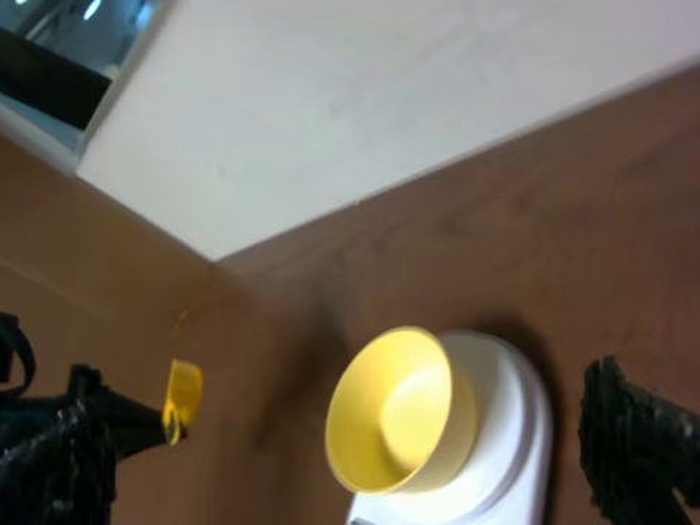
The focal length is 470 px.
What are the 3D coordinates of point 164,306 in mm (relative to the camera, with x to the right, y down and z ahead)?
(-405, 97, 1012)

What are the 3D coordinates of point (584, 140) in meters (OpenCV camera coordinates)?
(0.221, -0.115, 0.456)

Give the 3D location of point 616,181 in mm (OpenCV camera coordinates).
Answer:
(223, -68, 405)

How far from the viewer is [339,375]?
531mm

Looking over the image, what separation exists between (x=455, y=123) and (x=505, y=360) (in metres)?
0.308

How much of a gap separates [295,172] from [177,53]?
0.744 ft

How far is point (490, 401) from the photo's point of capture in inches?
12.91

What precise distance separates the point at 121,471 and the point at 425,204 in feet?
2.332

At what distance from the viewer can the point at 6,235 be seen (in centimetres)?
85.4

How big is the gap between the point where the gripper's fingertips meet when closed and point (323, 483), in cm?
40.6

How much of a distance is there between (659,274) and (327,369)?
0.345 m

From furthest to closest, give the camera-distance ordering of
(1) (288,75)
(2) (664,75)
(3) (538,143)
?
(1) (288,75)
(3) (538,143)
(2) (664,75)

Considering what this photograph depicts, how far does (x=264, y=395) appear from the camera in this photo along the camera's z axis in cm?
62.1

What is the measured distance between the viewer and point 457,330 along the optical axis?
0.442 meters

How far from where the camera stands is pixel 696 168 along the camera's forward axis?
36.1 cm

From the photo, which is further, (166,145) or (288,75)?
(166,145)

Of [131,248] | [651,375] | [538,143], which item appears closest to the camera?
[651,375]

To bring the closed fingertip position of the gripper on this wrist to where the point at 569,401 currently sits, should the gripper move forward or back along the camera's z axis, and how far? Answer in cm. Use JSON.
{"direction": "forward", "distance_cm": 23.7}

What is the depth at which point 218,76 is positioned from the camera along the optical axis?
0.600m

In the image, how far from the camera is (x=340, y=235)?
708 millimetres

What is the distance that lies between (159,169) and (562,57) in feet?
2.180

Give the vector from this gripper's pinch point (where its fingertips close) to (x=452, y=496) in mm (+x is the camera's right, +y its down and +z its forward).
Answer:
(71, 118, 216)

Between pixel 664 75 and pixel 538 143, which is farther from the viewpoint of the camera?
pixel 538 143

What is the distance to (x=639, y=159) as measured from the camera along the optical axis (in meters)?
0.400

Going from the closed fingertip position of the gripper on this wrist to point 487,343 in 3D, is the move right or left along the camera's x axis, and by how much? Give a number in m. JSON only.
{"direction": "right", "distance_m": 0.107}

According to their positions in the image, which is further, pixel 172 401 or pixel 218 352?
pixel 218 352

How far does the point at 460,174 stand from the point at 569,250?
0.201m
